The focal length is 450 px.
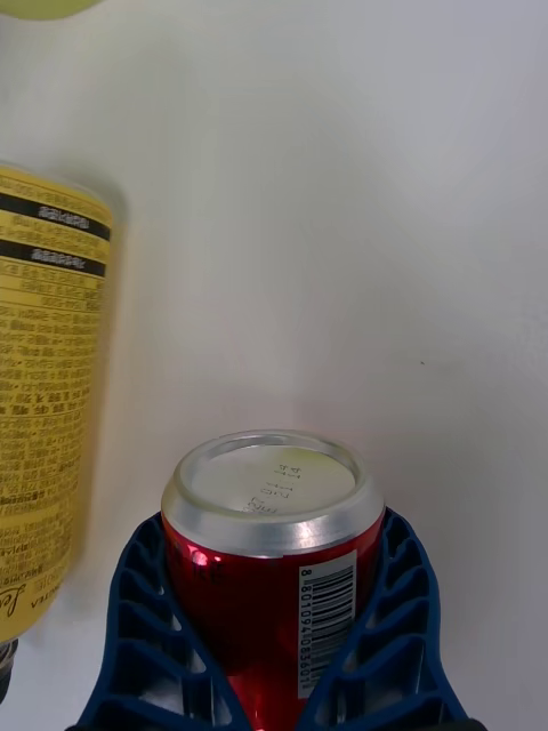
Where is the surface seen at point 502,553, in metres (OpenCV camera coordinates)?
(0.071, 0.057, 0.136)

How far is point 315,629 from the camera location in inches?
3.91

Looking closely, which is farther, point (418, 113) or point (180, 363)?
point (180, 363)

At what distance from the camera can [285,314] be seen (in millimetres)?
158

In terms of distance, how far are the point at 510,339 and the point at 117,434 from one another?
0.151 metres

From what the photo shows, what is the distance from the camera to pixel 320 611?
99 mm

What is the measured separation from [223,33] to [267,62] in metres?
0.023

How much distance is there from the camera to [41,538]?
159mm

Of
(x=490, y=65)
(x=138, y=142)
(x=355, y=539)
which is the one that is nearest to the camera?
(x=355, y=539)

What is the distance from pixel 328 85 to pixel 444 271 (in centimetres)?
7.4

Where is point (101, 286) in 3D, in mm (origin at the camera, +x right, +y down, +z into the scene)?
(-63, -30, 165)

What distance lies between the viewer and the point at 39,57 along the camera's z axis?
7.66 inches

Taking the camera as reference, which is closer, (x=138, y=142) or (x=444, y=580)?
(x=444, y=580)

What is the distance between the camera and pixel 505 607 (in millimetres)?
136

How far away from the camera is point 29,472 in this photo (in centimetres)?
15.0

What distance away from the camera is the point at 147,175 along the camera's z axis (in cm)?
17.6

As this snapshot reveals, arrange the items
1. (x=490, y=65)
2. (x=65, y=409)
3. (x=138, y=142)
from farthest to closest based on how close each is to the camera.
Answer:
1. (x=138, y=142)
2. (x=65, y=409)
3. (x=490, y=65)

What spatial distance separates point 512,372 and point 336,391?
0.054 m

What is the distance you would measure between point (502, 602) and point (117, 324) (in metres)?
0.169

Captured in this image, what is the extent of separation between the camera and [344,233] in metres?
0.149

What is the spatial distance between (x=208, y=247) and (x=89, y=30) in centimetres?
10.9

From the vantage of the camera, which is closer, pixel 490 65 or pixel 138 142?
pixel 490 65

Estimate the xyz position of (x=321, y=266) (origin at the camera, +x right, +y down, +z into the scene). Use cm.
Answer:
(1.7, -3.4, 15.3)
